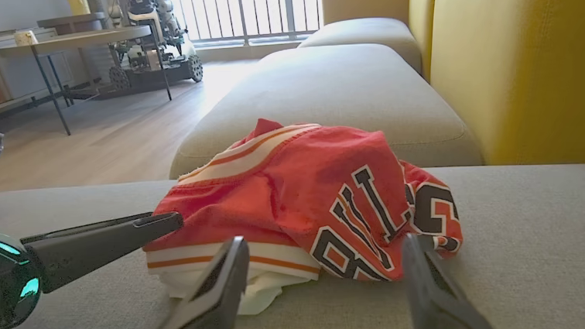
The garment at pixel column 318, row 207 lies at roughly 9.0 in from the camera.
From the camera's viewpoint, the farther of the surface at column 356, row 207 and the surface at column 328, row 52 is the surface at column 328, row 52.
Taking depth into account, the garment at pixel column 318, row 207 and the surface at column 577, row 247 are 7.8 in apart.
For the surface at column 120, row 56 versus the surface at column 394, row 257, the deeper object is the surface at column 120, row 56.
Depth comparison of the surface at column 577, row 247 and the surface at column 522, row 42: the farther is the surface at column 522, row 42.
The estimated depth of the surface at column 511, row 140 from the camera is 21.9 in.
